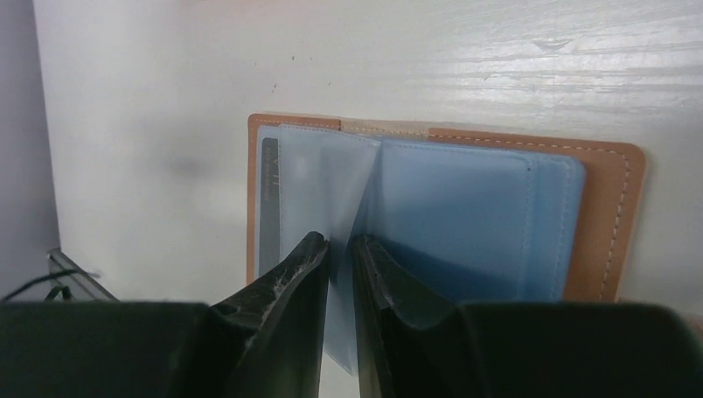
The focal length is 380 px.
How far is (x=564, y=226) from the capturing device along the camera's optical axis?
0.103 meters

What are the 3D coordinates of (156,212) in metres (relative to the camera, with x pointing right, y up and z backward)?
(-0.149, -0.011, -0.285)

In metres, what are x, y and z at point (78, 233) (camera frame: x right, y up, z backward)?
(-0.322, -0.040, -0.437)

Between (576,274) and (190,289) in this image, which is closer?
(576,274)

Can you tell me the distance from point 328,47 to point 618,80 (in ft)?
0.342

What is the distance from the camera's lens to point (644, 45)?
0.092 metres

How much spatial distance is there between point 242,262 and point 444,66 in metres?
0.155

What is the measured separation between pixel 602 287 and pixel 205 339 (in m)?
0.106

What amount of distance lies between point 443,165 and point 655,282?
6.3 centimetres

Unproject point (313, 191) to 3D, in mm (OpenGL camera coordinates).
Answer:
(-17, 3, -165)

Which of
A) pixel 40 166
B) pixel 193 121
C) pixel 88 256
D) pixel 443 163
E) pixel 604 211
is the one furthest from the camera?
pixel 40 166

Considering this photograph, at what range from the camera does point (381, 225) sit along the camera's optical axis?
0.469 ft

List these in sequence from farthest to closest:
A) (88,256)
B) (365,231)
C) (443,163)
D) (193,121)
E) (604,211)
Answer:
(88,256) > (193,121) > (365,231) > (443,163) > (604,211)

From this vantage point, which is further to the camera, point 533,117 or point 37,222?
point 37,222

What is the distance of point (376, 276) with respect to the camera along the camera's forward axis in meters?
0.097

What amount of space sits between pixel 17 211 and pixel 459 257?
1.980ft

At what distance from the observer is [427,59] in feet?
0.424

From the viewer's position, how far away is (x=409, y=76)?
0.134 metres

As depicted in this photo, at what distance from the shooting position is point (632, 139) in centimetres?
9.6

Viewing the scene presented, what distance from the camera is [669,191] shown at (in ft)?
0.302

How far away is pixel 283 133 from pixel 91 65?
28.4cm

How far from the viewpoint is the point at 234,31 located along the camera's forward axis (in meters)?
0.197

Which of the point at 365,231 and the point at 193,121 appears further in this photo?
the point at 193,121
